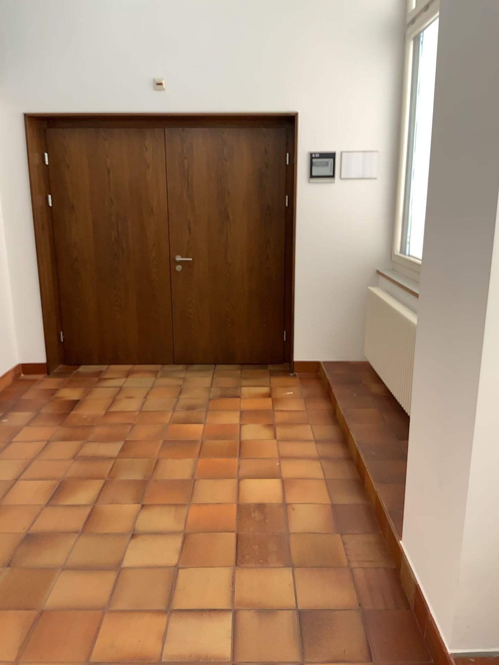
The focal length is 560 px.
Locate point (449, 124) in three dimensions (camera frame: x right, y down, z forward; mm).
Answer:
(630, -628, 1746)

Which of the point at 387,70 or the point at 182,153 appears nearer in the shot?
the point at 387,70

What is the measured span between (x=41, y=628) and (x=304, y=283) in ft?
11.0

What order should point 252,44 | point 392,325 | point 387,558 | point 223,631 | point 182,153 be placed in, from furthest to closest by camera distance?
point 182,153 > point 252,44 > point 392,325 > point 387,558 > point 223,631

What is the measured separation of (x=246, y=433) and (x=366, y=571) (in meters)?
1.50

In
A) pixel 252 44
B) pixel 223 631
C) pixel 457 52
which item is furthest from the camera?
pixel 252 44

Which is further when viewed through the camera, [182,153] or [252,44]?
[182,153]

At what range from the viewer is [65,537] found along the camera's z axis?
2.62m

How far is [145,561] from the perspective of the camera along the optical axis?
2455 millimetres

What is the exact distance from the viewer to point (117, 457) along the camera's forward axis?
3416 mm

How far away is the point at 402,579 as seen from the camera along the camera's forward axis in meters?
2.32

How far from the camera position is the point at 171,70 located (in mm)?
4426

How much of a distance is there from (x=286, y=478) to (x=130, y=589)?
1.17m

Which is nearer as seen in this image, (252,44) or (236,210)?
(252,44)

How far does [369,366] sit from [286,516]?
7.08ft

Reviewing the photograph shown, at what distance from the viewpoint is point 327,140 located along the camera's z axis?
4.55m

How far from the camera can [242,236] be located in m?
4.97

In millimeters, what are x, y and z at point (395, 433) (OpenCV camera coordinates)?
(924, 685, 3516)

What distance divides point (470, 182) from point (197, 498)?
6.82 ft

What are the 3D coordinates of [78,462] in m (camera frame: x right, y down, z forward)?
(-1.02, 0.83, 3.35)

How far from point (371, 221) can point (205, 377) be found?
1.96m

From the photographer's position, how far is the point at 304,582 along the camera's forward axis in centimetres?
233

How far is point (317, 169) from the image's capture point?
4.59 m
